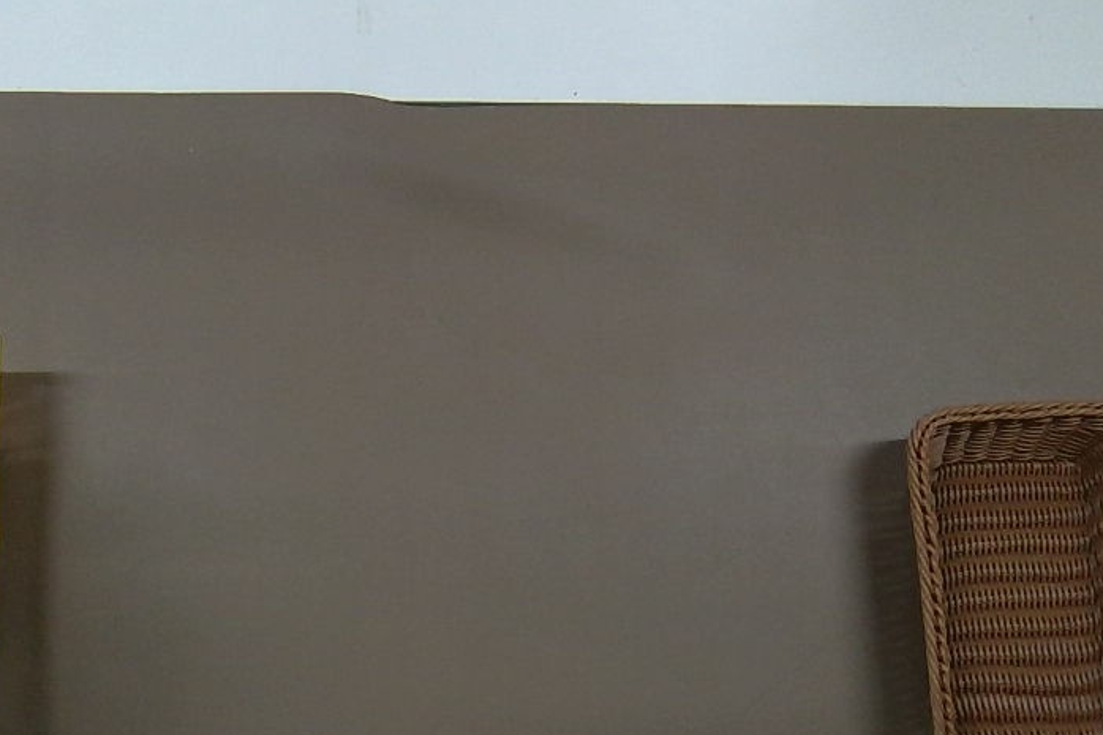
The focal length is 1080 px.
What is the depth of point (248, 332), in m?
0.90
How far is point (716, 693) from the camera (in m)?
0.86
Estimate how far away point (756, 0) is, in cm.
95.8
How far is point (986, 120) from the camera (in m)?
0.93
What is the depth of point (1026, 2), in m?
0.96
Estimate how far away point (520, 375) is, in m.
0.90
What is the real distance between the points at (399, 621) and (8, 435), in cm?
35.0
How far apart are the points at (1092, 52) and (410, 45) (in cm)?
59.6
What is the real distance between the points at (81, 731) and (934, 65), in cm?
91.3
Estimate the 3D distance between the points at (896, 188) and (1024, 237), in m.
0.12
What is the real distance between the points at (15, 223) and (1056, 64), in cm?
91.0
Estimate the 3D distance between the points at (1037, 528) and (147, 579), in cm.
71.7
